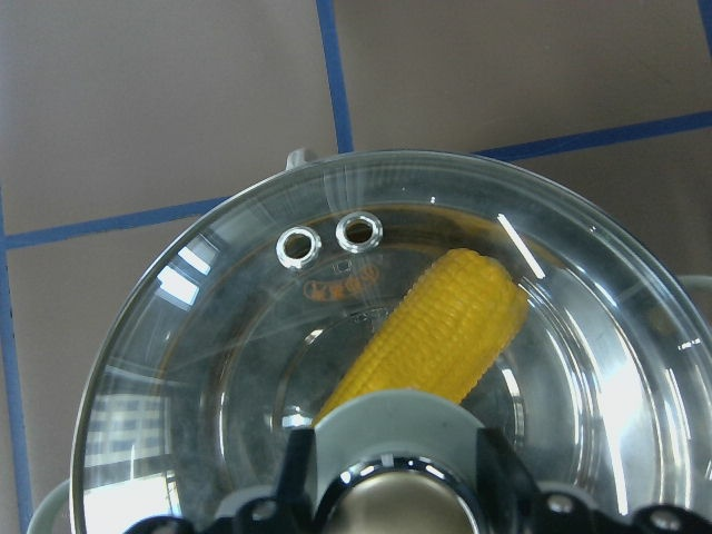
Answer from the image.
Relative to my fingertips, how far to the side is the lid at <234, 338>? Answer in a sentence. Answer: The lateral offset of the lid at <234, 338> from the gripper fingertips is 2.8 in to the left.
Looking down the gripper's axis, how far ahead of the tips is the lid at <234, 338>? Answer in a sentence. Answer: The forward distance from the fingertips along the approach axis to the lid at <234, 338> is 3.3 in.
